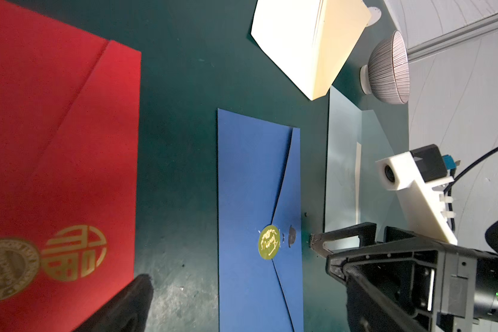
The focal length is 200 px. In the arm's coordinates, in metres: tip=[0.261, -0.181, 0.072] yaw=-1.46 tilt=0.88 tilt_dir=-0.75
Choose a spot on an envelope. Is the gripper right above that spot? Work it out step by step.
Envelope: at (258, 146)
Going straight down, the gripper lands at: (189, 253)
Error right in the picture ~ 0.066 m
Error up in the picture ~ 0.079 m
Picture right, in the arm's axes = (cos(yaw), sin(yaw)) = (cos(-1.46), sin(-1.46)) = (0.111, -0.994)
Picture up, in the arm's axes = (-sin(yaw), cos(yaw)) = (0.994, 0.111)
Move = error right * picture right + error up * picture up = 0.066 * (0.111, -0.994) + 0.079 * (0.994, 0.111) = (0.086, -0.057) m
Goal = tip + move = (0.261, -0.181) + (0.086, -0.057) = (0.347, -0.238) m
Length of the move = sqrt(0.086**2 + (-0.057)**2) = 0.103 m
Lined up (within 0.02 m)? 0.103 >= 0.02, so no
